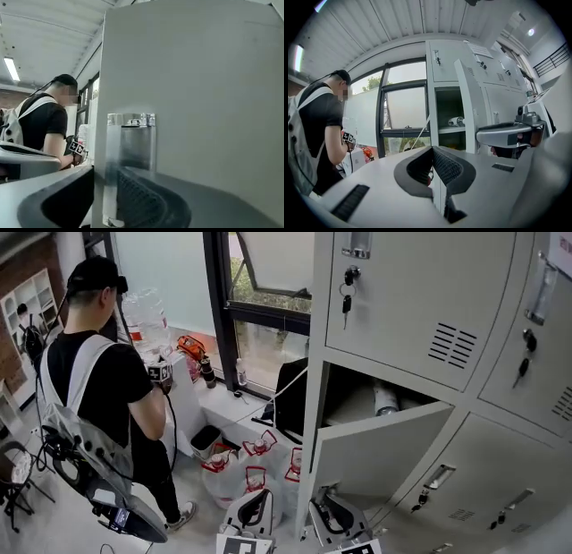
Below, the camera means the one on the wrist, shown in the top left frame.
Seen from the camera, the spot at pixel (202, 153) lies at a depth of 107 mm.
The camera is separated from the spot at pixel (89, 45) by 1908 mm.
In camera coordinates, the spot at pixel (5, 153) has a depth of 85 mm.
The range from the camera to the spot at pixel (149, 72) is 115 mm.
